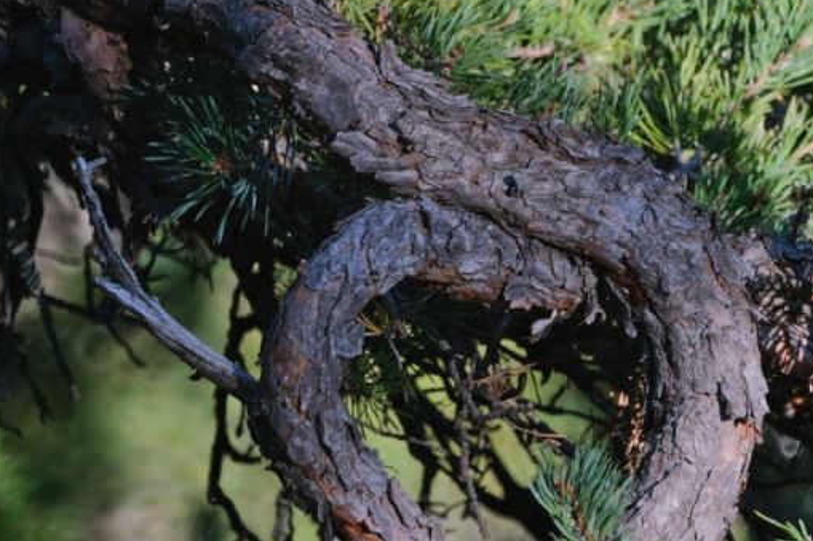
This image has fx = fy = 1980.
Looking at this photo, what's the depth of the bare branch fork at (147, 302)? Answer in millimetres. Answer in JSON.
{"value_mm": 1120}
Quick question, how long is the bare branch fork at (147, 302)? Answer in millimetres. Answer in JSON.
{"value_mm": 166}
